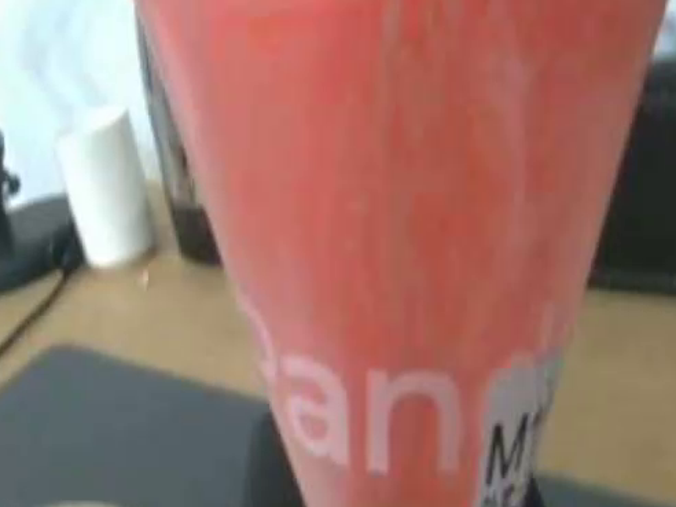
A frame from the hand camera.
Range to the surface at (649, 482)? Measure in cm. 28.7 cm
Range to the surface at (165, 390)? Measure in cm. 42.2 cm
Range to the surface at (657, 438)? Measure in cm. 30.7 cm
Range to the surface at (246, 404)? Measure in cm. 39.3 cm
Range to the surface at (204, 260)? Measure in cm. 56.7 cm
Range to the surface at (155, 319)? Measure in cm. 50.7 cm
